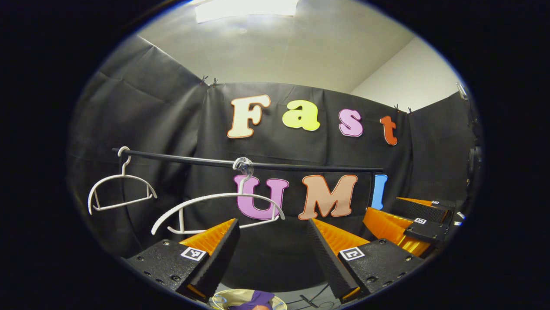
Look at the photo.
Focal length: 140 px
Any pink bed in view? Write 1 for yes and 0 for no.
0
